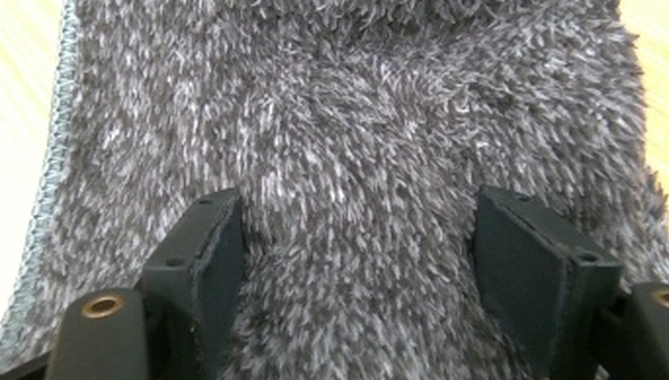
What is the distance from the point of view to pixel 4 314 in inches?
3.63

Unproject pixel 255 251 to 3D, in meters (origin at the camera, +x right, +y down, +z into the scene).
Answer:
(-0.018, 0.014, 0.095)

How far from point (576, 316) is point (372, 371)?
38mm

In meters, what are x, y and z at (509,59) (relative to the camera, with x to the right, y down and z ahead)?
(0.047, -0.035, 0.115)

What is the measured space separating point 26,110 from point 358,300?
0.122 meters

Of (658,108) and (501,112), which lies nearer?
(501,112)

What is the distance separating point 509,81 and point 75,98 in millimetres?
115

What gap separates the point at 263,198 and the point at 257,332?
0.095 ft

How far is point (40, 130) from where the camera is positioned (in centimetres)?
12.6

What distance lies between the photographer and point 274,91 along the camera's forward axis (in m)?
0.113

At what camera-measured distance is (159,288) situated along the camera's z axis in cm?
6.5

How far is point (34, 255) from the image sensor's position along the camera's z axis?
0.092 m

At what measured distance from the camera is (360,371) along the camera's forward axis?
0.276 ft

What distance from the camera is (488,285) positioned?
90 mm

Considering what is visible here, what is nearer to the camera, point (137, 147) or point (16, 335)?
point (16, 335)

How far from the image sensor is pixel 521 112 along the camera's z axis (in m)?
0.103

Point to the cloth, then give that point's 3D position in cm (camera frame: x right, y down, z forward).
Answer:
[351, 100], at (0.4, -2.4, 11.3)

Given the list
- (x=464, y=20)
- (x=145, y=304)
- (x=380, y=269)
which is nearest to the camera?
(x=145, y=304)
